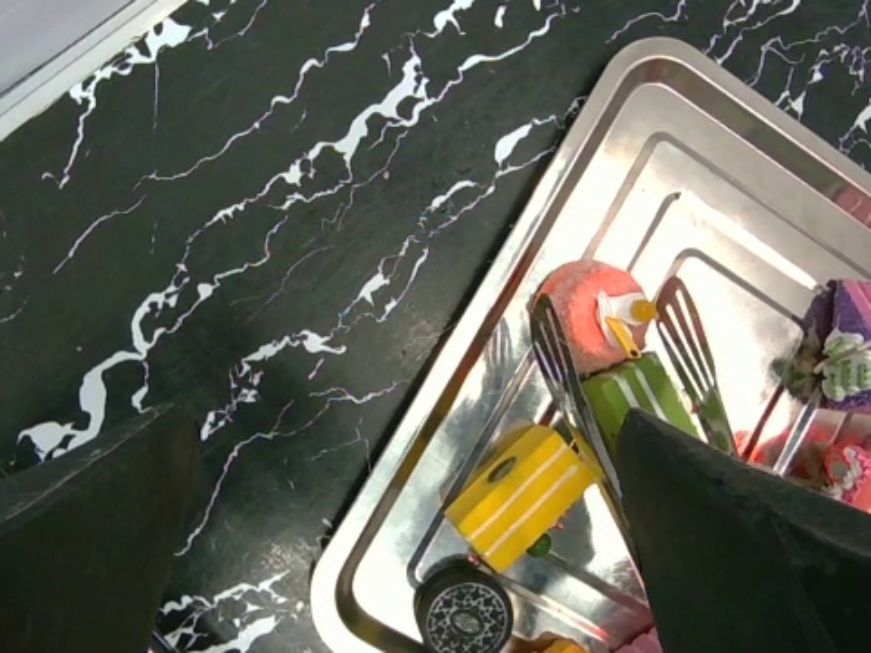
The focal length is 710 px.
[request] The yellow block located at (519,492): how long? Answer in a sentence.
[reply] Based on the photo, the length of the yellow block located at (519,492) is estimated at 63 millimeters.
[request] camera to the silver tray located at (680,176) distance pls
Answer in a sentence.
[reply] The estimated depth of the silver tray located at (680,176) from the camera is 369 millimeters.
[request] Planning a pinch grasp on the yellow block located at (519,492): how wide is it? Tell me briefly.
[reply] The yellow block located at (519,492) is roughly 42 millimeters across.
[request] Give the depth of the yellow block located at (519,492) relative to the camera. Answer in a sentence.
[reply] Seen from the camera, the yellow block located at (519,492) lies at a depth of 324 millimeters.
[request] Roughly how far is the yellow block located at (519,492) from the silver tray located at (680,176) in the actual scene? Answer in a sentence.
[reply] The yellow block located at (519,492) and the silver tray located at (680,176) are 185 millimeters apart.
